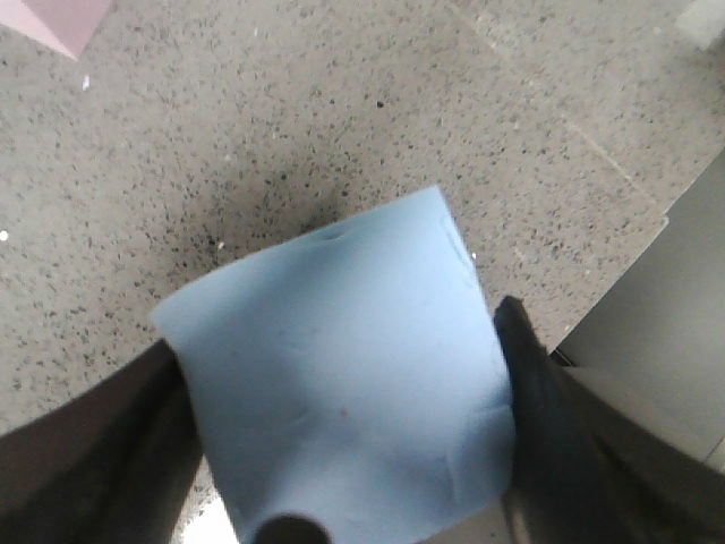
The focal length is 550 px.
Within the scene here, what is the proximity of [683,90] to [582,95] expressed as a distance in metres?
0.053

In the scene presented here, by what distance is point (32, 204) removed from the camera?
24.9 centimetres

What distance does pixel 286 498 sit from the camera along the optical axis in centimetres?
9.2

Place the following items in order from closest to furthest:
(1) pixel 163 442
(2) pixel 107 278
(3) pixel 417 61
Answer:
(1) pixel 163 442
(2) pixel 107 278
(3) pixel 417 61

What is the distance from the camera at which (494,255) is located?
0.265 m

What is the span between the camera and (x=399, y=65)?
0.889 ft

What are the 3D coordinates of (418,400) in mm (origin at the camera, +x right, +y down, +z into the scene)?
(9, 26, 95)

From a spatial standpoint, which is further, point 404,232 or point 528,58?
point 528,58

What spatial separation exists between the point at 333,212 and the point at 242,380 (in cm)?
17.2

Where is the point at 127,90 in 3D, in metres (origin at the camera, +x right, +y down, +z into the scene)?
(-0.109, -0.072, 0.258)

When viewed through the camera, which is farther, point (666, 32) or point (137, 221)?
point (666, 32)

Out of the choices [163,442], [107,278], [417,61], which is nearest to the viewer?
[163,442]

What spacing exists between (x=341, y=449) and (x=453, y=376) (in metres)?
0.023

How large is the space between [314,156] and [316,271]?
17.2cm

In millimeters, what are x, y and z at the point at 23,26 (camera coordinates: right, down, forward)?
(-148, -96, 243)

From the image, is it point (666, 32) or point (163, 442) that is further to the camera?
point (666, 32)

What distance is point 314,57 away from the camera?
0.878 ft

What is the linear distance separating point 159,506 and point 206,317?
31 millimetres

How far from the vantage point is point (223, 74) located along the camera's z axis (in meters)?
0.263

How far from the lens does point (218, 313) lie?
0.312 ft

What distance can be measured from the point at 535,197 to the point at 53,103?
0.228m

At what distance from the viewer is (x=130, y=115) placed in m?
0.257

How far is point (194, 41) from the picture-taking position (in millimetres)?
263
